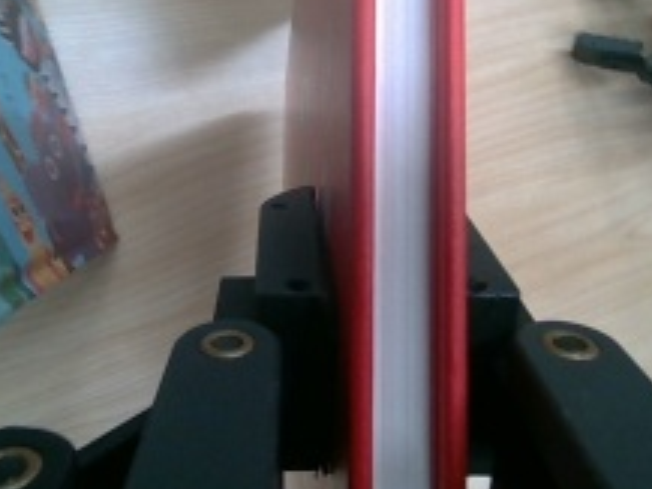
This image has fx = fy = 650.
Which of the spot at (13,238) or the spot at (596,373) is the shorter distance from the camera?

The spot at (596,373) is nearer.

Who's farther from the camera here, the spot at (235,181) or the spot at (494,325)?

Looks like the spot at (235,181).

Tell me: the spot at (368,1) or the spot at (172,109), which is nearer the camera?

That's the spot at (368,1).

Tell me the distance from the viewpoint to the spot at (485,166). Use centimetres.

That's 39.6 cm.

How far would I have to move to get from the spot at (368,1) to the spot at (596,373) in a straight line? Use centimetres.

That's roughly 4.7 cm.

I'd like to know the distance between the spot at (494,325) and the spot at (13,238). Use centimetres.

Around 15.3 cm, point to point.

